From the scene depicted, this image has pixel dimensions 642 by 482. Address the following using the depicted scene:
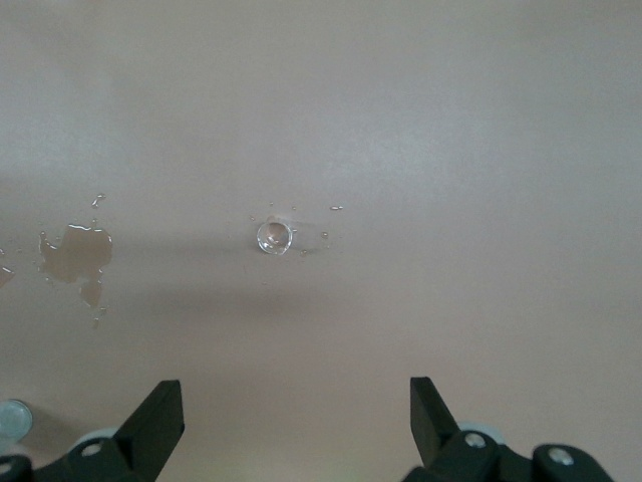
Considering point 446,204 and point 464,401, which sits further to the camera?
point 464,401

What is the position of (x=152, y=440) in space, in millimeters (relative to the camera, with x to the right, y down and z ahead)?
(-55, 63, 123)

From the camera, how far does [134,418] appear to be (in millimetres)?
121

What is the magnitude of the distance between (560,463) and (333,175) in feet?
1.833

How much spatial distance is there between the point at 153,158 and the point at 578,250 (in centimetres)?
71.6

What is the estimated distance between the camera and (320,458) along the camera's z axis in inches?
27.30

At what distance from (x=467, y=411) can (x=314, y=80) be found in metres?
0.620

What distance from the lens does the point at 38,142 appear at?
2.005 feet

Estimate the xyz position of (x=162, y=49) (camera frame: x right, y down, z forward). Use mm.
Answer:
(-249, -298, 595)

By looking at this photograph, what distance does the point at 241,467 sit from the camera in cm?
69.3

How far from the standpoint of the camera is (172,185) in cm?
62.3

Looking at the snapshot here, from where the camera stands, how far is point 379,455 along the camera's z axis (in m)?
0.694

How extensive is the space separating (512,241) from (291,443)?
1.704ft

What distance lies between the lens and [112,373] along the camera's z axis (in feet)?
2.182

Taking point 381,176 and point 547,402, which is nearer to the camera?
point 381,176

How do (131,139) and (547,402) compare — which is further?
(547,402)

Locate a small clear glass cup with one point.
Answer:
[273,237]

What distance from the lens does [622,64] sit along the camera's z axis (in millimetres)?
611
